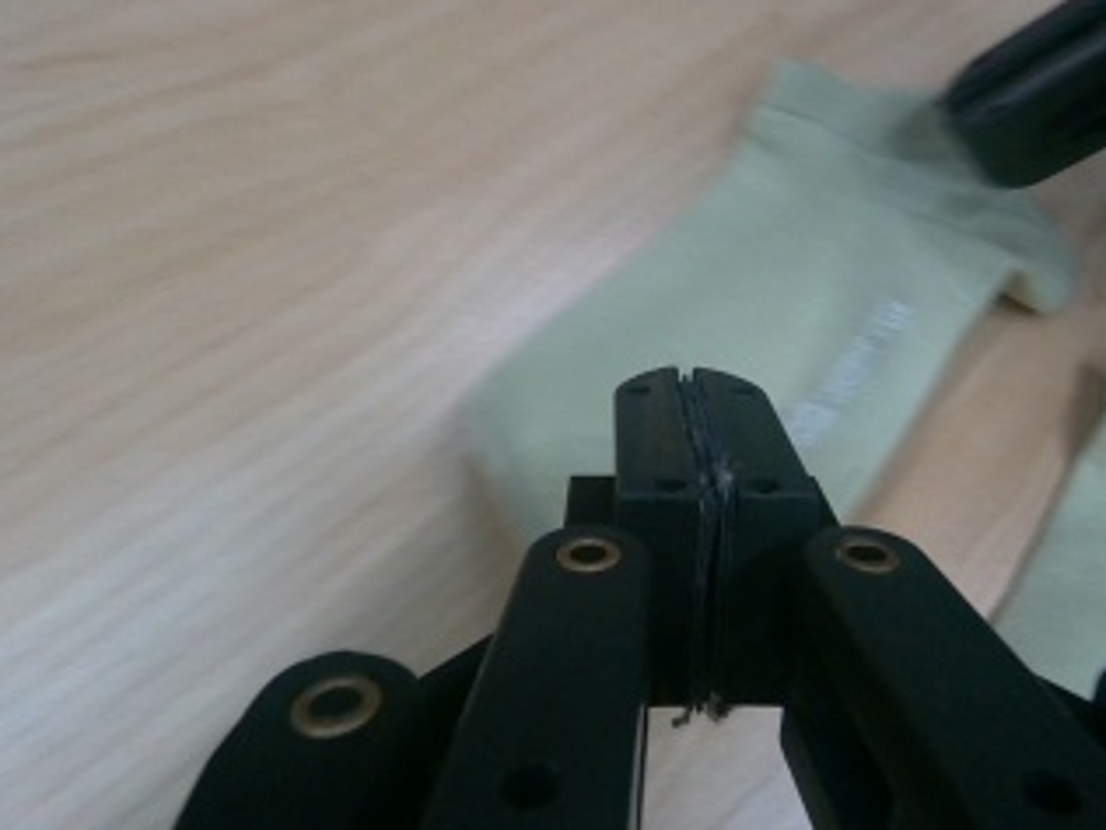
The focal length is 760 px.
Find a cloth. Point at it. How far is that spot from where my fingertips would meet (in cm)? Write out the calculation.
Where the fingertips would meet: pixel (677, 460), depth: about 11.4 cm
Cloth: pixel (817, 285), depth: about 18.9 cm
Ahead = object depth - fingertip depth = 18.9 - 11.4 = 7.5 cm
Right of the fingertips: about 4.1 cm
Down from the fingertips: about -3.9 cm
Distance = sqrt(ahead^2 + right^2 + down^2) = sqrt(7.5^2 + 4.1^2 + (-3.9)^2) = 9.4 cm
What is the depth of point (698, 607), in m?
0.083
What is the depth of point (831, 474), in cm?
16.4
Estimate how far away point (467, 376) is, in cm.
16.2
